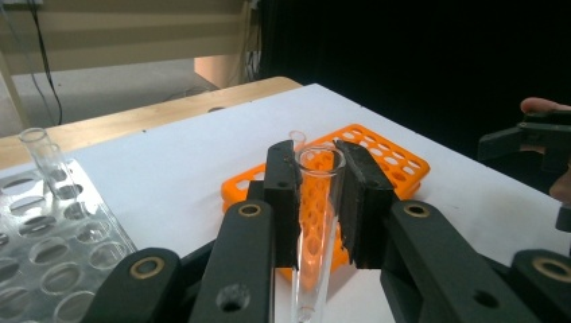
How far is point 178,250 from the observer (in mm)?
268

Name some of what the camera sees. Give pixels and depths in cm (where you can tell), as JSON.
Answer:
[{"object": "orange rack", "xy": [397, 162], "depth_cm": 36.4}, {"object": "clear glass test tube", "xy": [314, 207]}, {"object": "metal rack", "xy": [47, 228], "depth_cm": 18.3}]

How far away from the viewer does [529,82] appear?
865 mm

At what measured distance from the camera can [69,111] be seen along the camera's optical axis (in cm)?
164.4

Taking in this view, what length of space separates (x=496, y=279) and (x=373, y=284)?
0.25 m

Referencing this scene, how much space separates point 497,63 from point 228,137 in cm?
93.3

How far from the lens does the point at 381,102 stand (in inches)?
49.31

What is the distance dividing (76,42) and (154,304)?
5.414 ft

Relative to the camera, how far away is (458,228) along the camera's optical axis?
0.35 meters

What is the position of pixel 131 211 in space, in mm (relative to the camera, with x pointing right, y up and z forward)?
(-155, -52, 295)

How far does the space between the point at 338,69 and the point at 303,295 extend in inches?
54.51

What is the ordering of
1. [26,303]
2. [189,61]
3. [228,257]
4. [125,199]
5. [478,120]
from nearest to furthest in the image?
[228,257] → [26,303] → [125,199] → [478,120] → [189,61]

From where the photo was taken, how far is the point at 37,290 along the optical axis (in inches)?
6.00

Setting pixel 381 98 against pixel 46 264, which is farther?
pixel 381 98

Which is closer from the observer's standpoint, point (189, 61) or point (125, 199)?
point (125, 199)

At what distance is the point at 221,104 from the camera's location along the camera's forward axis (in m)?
0.56

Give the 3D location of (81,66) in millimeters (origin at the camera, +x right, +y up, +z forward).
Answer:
(-959, 447, 1369)

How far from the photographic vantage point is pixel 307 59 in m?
1.51
